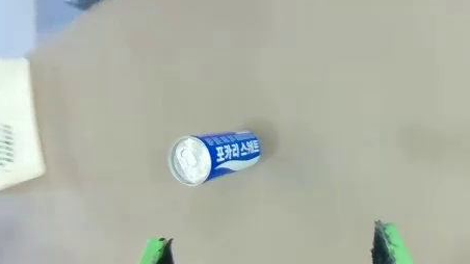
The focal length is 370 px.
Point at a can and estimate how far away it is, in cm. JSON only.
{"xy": [202, 157], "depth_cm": 37.4}
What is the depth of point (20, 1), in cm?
195.5
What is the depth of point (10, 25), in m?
1.98
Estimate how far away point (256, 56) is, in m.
0.49
